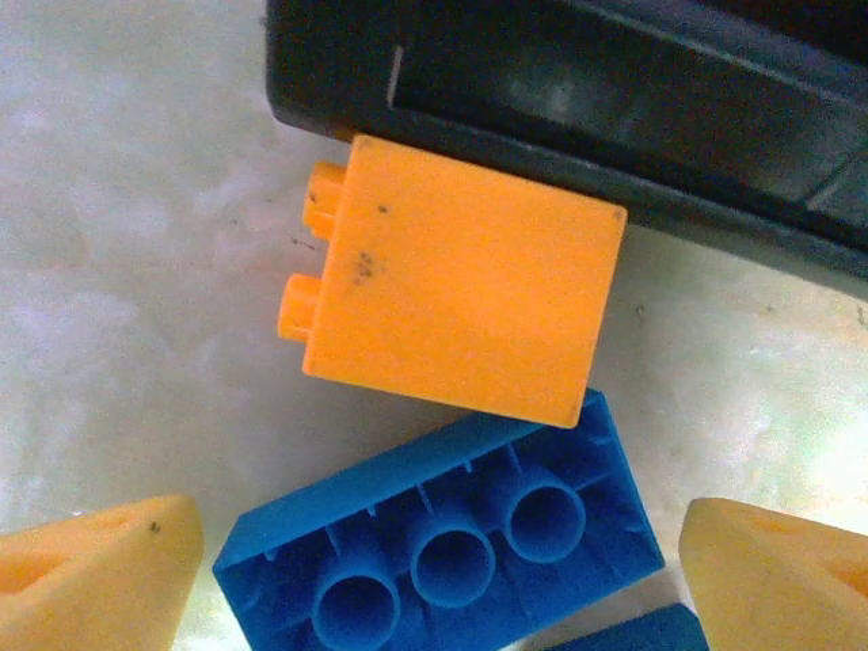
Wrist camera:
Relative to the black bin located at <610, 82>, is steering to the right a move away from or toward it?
toward
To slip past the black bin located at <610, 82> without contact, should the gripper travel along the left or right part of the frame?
left
